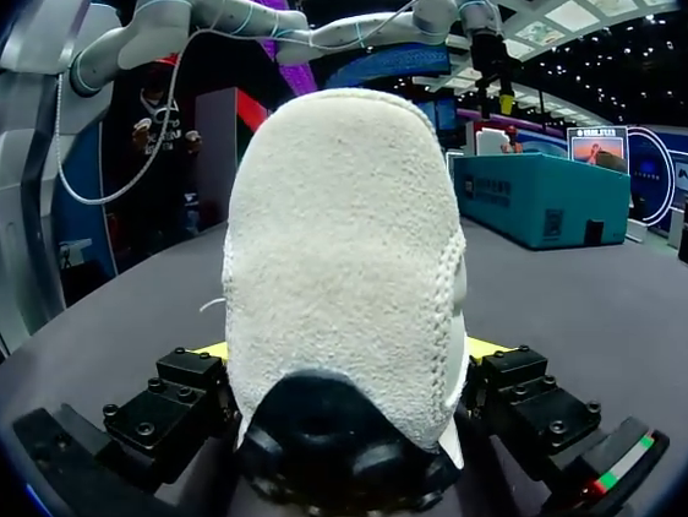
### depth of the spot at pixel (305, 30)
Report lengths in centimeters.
46 cm.

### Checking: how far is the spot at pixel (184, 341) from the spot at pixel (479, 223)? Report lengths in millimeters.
535 mm.

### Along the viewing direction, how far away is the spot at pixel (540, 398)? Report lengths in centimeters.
5 cm.

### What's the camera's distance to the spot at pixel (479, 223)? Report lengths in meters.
0.49 m.

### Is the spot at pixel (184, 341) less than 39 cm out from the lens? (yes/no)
Yes.

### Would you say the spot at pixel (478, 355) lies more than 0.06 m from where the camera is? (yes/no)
Yes.

